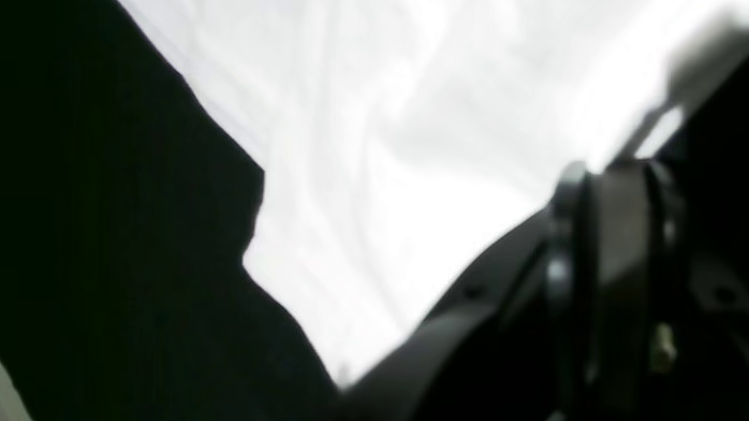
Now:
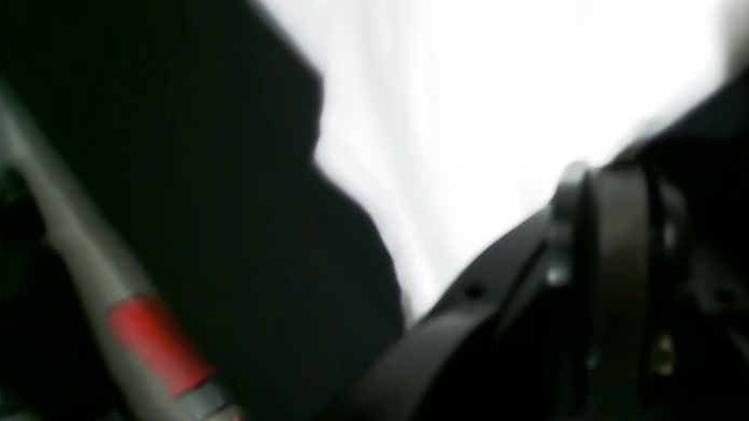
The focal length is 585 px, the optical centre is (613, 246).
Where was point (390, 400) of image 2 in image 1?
on the gripper
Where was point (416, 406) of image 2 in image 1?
on the gripper
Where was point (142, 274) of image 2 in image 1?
out of view
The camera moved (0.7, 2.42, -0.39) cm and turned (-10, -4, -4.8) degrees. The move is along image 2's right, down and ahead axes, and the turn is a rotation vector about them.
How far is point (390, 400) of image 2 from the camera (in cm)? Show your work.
Same point in image 1: it moves with the camera, so can't triangulate
Depth ≈ 6.7 cm
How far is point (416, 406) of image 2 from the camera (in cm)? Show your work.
Same point in image 1: it moves with the camera, so can't triangulate
Depth ≈ 6.6 cm
